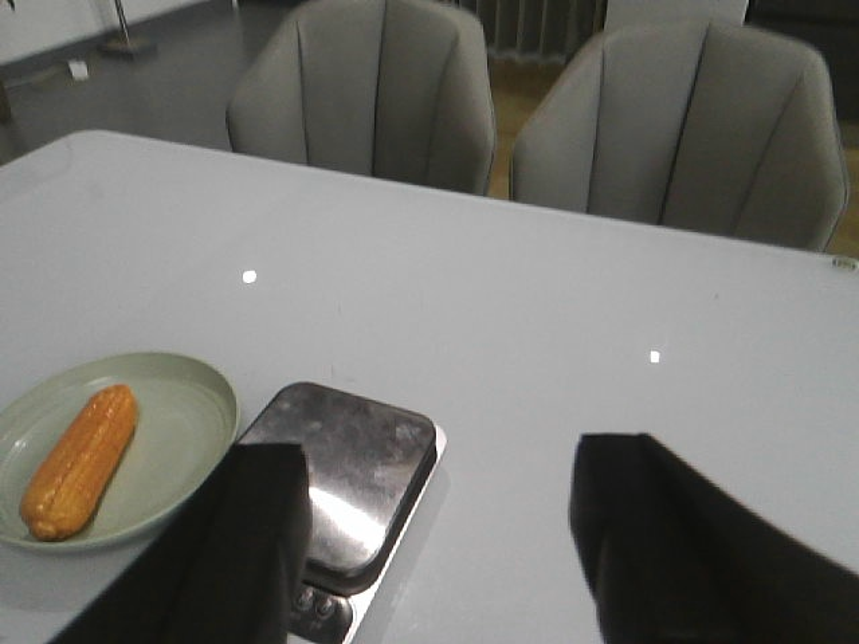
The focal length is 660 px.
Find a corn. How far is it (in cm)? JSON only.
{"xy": [79, 462], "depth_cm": 46.6}
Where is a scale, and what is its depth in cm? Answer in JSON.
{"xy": [334, 489], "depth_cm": 45.6}
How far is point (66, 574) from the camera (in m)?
0.44
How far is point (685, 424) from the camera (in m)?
0.56
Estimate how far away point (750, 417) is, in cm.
56.8
